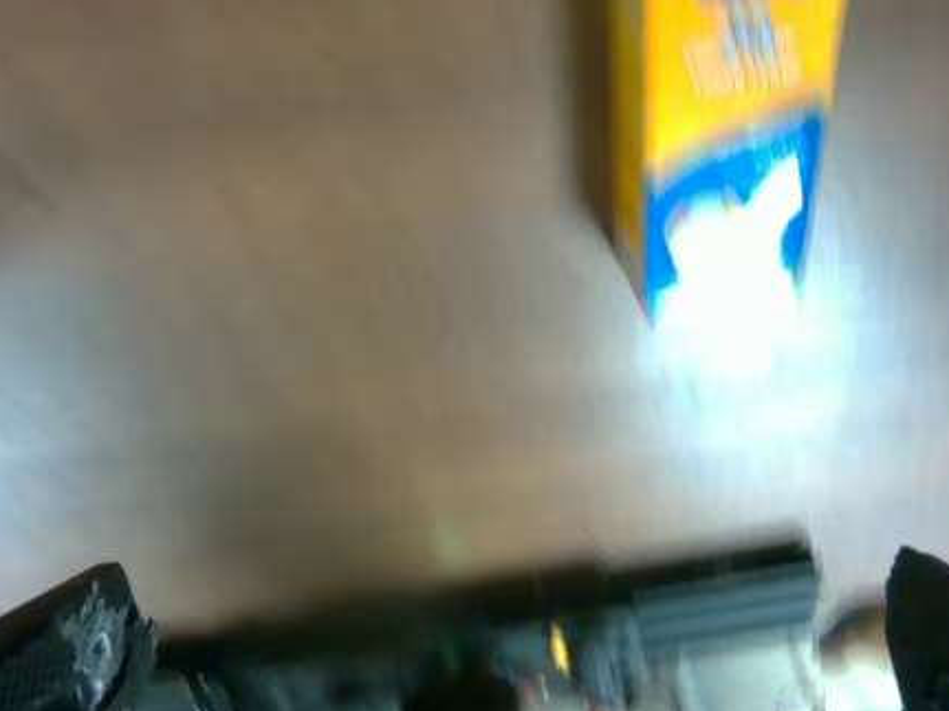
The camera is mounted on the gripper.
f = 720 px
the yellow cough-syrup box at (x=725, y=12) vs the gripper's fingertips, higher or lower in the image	higher
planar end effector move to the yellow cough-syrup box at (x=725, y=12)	2.6 inches to the right, 2.8 inches up
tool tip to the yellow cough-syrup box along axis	5.7 inches
